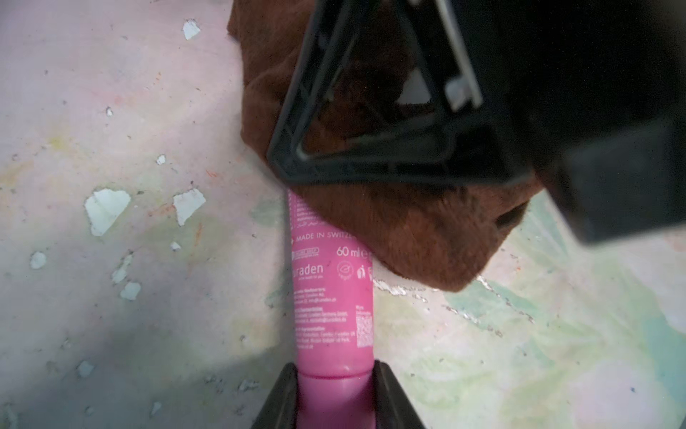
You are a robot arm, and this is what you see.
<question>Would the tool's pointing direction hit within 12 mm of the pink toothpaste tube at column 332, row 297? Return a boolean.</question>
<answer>false</answer>
